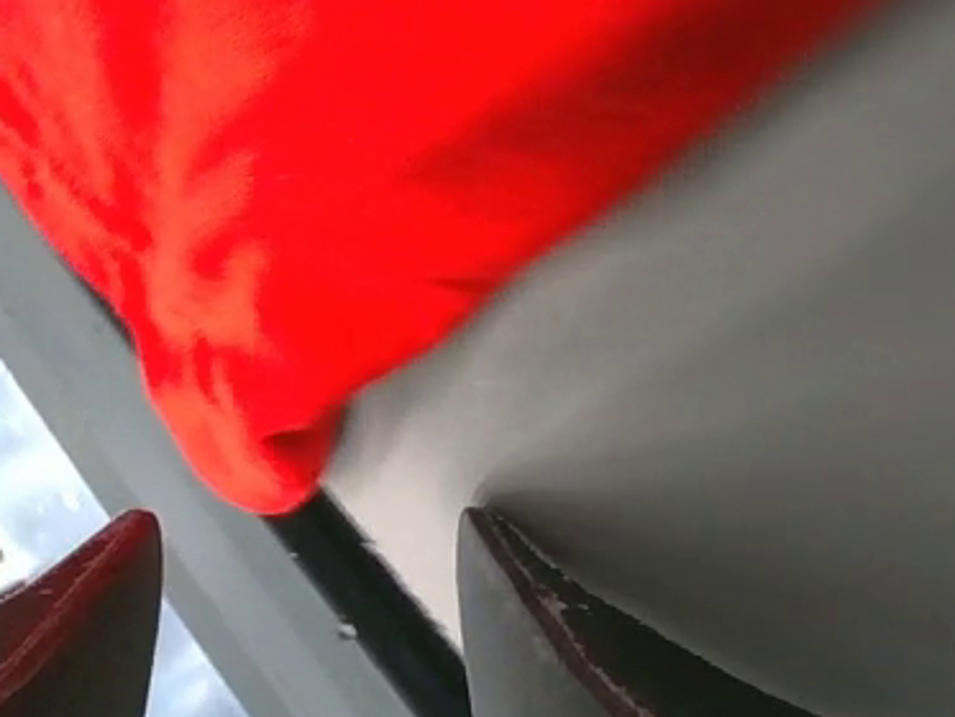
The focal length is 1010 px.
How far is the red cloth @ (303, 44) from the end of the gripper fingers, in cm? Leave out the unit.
7.1
